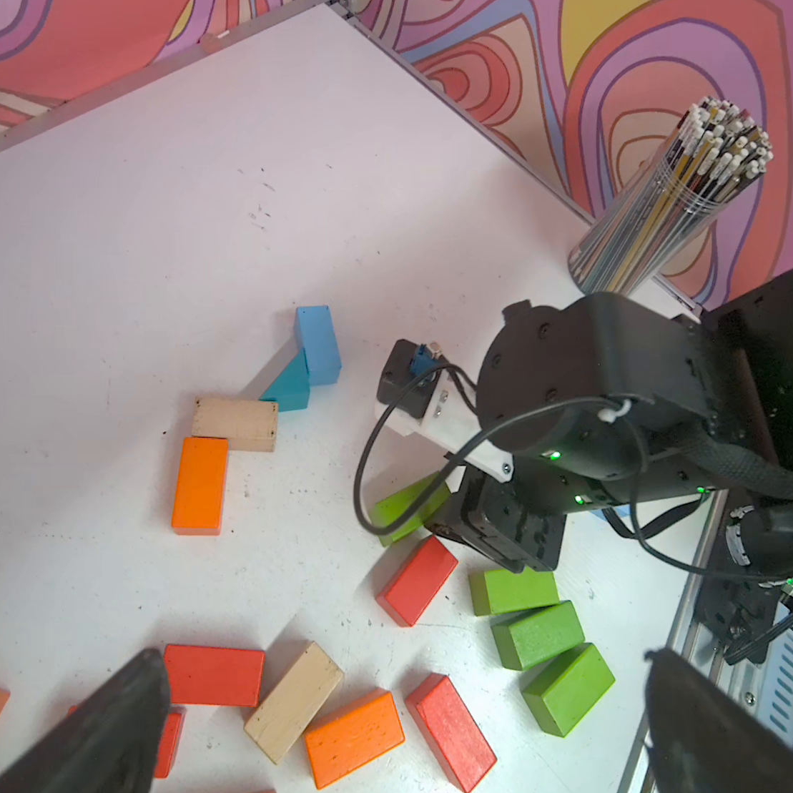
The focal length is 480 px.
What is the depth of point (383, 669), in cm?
34.2
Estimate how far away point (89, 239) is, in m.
0.407
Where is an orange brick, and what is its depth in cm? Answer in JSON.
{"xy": [199, 485], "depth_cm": 32.8}
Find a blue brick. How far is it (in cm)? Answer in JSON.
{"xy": [317, 345], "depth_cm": 39.6}
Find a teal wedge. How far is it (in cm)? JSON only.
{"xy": [287, 386], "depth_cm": 37.5}
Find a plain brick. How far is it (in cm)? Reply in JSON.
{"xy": [235, 425], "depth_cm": 35.2}
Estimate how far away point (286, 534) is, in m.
0.359
